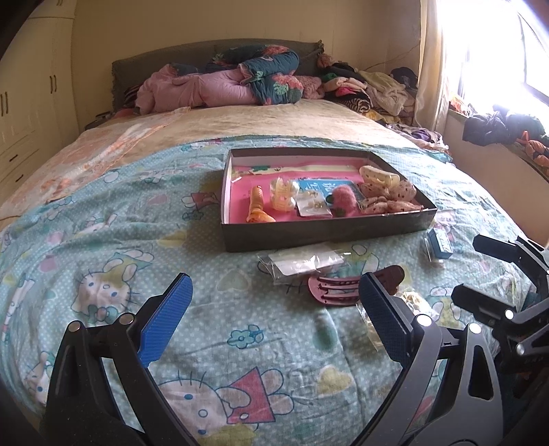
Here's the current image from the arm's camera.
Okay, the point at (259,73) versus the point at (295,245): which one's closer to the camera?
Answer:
the point at (295,245)
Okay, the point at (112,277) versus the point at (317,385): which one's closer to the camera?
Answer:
the point at (317,385)
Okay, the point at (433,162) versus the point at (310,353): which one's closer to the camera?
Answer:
the point at (310,353)
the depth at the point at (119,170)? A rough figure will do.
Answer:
0.38 m
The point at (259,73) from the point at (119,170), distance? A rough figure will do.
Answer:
1.07 m
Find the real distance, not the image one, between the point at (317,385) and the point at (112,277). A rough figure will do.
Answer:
0.23 m
